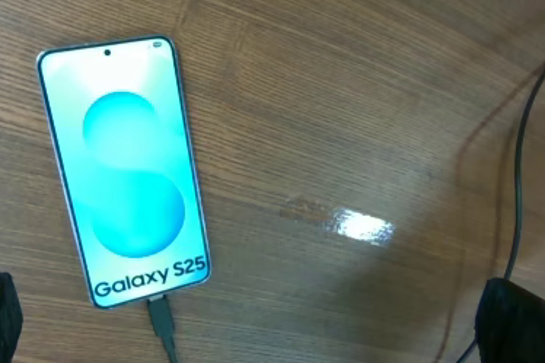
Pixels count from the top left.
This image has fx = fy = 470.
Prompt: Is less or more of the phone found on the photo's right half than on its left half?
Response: less

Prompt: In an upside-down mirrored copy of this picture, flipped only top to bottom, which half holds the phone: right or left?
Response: left

